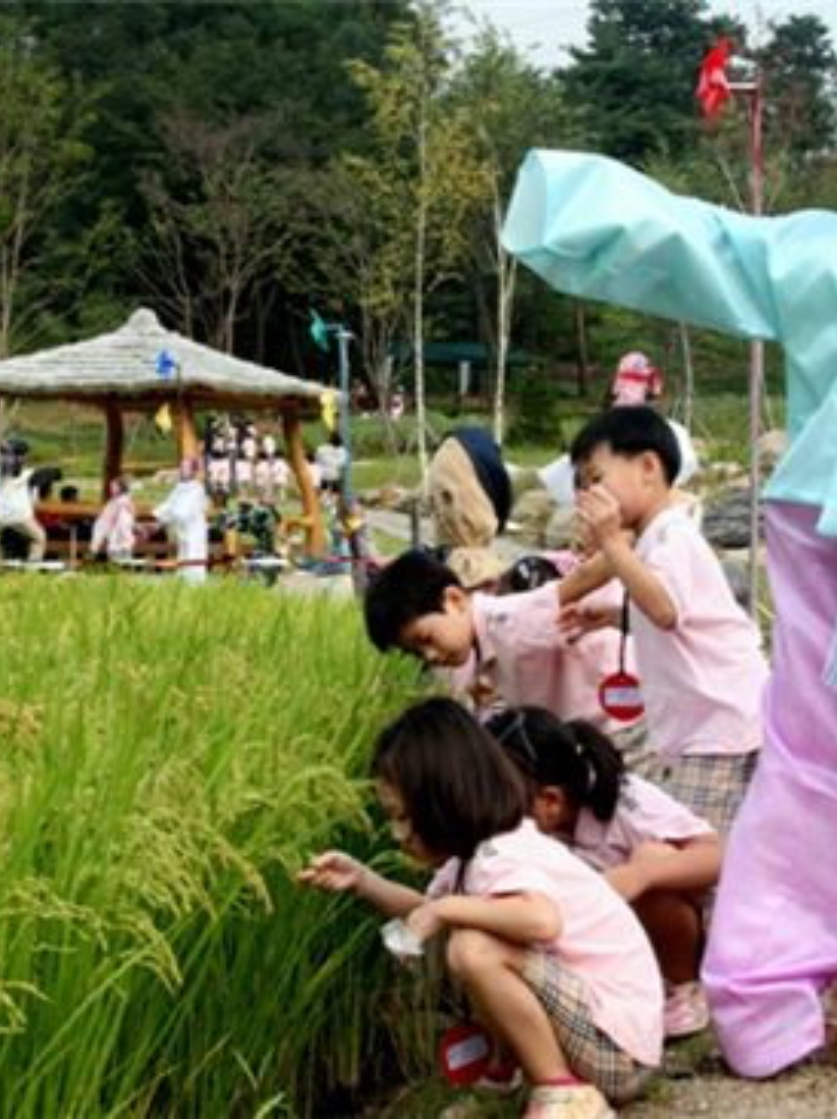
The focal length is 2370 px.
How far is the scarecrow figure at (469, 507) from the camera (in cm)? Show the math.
Opposite edges: (471, 425), (471, 589)
Actual size ≈ 37.9 cm
Apparent size = 589 - 425 = 164 px
Distance from the camera = focal length · actual size / apparent size = 2370 · 37.9 / 164 = 547.7 cm
